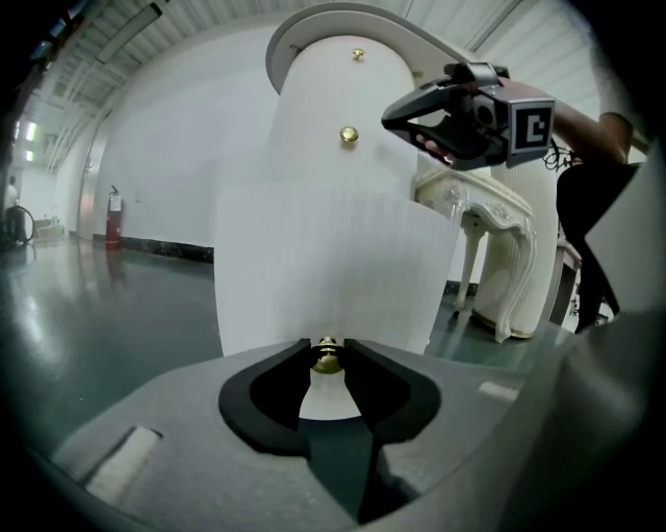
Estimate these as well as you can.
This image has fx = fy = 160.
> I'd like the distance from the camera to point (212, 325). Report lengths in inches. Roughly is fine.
Point (212, 325) sits about 12 inches away.
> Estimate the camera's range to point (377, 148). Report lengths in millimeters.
That's 219 millimeters.
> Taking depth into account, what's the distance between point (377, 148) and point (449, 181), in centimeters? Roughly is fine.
I'd say 16 centimeters.
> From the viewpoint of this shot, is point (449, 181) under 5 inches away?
No
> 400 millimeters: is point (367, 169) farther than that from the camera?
No
